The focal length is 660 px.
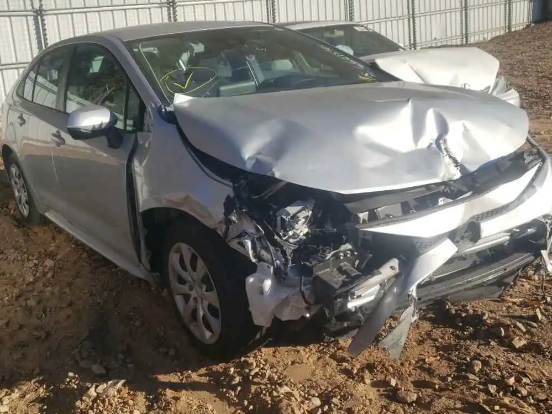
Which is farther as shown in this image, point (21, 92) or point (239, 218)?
point (21, 92)

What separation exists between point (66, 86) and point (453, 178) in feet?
8.94

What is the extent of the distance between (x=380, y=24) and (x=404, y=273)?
1475cm

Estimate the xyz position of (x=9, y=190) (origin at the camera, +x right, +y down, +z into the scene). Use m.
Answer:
(-2.60, -0.16, 6.37)

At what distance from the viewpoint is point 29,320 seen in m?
4.04

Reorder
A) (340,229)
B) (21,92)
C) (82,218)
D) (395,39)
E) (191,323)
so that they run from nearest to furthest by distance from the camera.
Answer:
(340,229) → (191,323) → (82,218) → (21,92) → (395,39)

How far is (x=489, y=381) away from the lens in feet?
10.1

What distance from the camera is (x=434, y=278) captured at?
296cm

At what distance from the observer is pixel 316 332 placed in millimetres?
2834

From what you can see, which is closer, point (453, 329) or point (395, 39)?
point (453, 329)

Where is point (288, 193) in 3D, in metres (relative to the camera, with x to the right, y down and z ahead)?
(0.05, -0.06, 2.95)

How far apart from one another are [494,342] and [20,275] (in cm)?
316

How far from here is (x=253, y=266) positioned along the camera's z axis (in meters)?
2.91

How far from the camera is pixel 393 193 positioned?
2.93m

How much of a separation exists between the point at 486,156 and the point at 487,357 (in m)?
0.98

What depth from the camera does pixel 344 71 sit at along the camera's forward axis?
4.23 meters

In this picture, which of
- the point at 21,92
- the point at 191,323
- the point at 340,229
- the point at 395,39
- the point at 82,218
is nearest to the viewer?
the point at 340,229

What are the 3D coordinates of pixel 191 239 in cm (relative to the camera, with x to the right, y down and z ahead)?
(-40, 15, 311)

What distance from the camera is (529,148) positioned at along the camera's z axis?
11.7ft

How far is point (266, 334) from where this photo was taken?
10.1 feet

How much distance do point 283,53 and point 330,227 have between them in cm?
177

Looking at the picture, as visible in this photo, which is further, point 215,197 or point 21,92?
point 21,92

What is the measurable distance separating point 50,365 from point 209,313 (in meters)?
1.01
